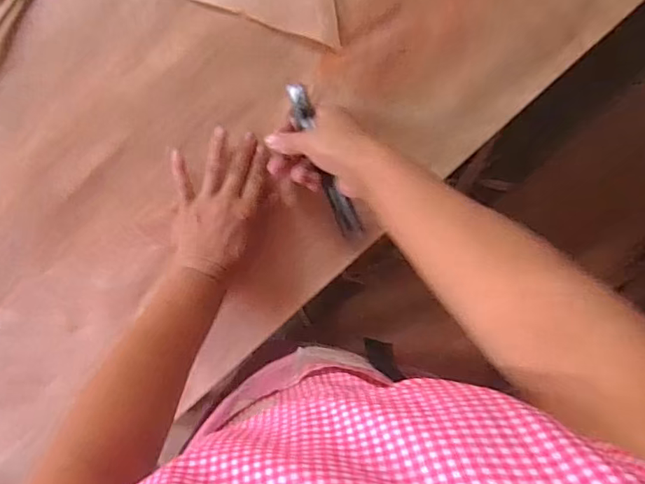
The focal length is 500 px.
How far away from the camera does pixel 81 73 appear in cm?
47.9

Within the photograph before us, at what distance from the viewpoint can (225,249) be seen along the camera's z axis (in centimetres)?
45.3

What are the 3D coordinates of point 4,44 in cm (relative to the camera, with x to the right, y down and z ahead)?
(-32.9, -20.5, 47.3)

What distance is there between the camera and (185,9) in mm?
496

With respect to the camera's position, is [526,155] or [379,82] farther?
[526,155]

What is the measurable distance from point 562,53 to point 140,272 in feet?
1.609

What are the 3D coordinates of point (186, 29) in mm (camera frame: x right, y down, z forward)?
(-140, -217, 496)

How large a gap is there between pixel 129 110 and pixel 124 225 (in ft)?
0.385

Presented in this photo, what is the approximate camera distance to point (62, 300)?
0.469 m

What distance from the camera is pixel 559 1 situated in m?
0.568

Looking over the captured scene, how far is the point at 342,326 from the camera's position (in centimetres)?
130.7

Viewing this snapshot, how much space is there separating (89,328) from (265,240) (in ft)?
0.657

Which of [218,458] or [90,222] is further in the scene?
[90,222]

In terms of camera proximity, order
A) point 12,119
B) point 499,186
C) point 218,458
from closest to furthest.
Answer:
point 218,458 → point 12,119 → point 499,186

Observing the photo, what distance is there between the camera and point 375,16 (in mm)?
521

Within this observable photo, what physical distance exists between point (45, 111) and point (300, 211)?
281mm

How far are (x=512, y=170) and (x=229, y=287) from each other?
1.254 meters

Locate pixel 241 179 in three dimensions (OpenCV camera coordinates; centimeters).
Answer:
(-8.1, -6.0, 47.8)

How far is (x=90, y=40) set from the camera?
48.1cm

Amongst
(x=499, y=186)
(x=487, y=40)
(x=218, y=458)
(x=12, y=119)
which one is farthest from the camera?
(x=499, y=186)

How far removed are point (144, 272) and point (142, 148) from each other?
0.413 feet

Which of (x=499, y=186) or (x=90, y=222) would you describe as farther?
(x=499, y=186)

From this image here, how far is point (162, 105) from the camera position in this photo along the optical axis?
49.0 centimetres
